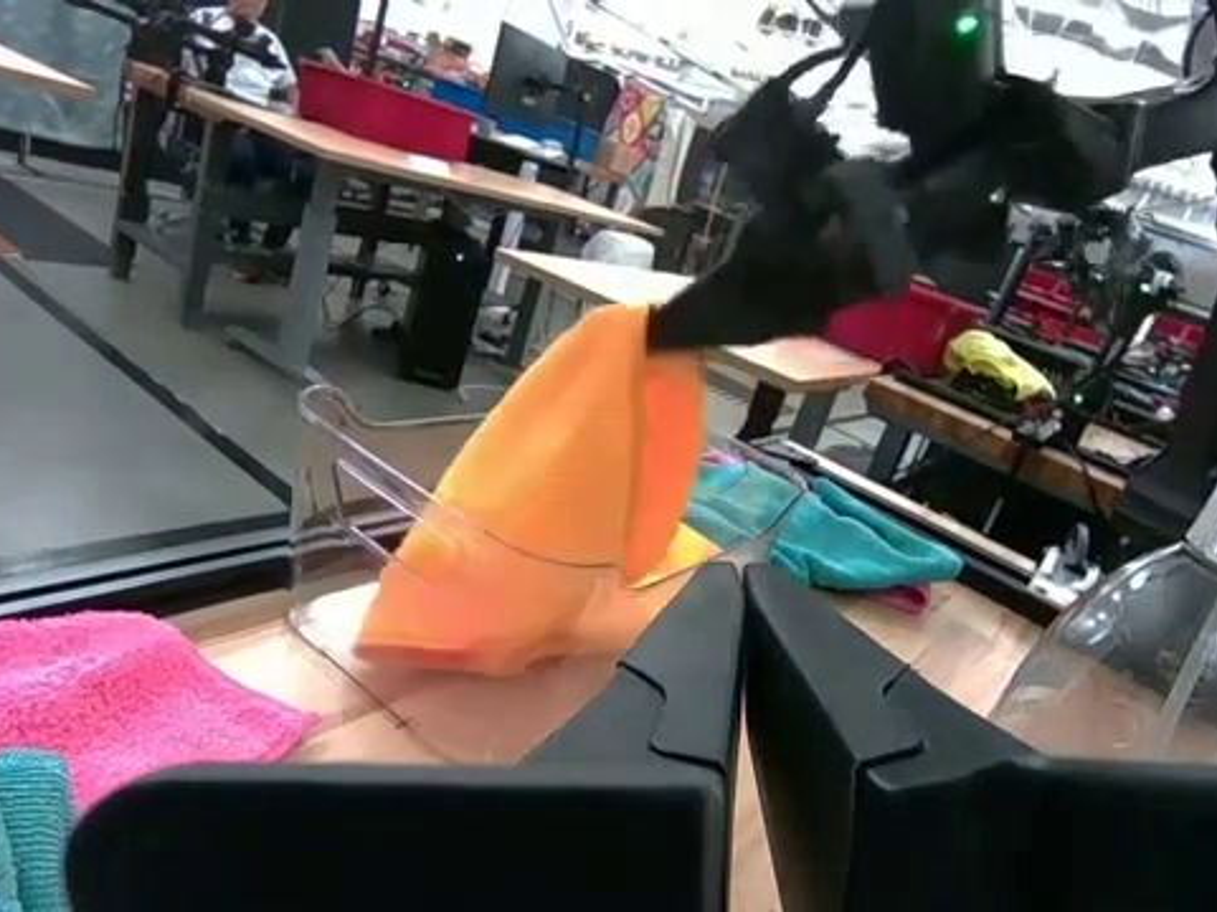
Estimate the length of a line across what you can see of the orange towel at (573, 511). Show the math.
Real size ~ 18.4 cm
Edges: (430, 665), (700, 376)
Size in the image = sqrt((700 - 430)**2 + (665 - 376)**2) = 396 px
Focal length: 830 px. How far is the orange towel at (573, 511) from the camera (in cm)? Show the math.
Depth = focal length * real size / size in the image = 830 * 18.4 / 396 = 38.6 cm
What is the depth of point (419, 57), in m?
3.842
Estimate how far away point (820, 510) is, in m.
0.667
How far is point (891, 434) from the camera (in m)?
1.945
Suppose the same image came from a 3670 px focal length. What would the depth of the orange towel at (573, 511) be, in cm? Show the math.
Depth = focal length * real size / size in the image = 3670 * 18.4 / 396 = 170.5 cm
